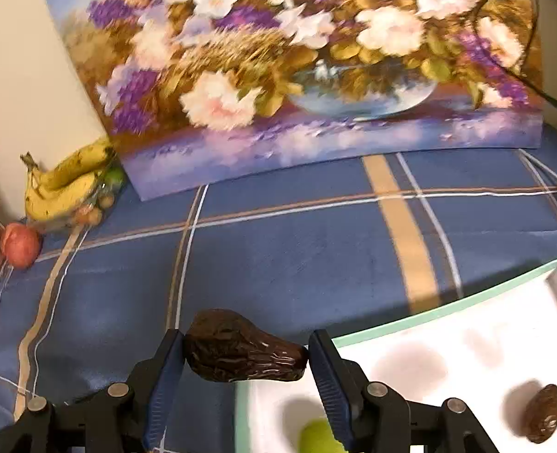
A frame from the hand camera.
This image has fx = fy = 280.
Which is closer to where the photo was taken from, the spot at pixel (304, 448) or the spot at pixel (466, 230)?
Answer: The spot at pixel (304, 448)
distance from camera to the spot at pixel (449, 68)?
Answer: 23.1 centimetres
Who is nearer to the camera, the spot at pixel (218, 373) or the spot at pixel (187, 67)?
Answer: The spot at pixel (218, 373)
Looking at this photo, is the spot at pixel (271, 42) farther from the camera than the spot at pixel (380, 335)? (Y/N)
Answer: Y
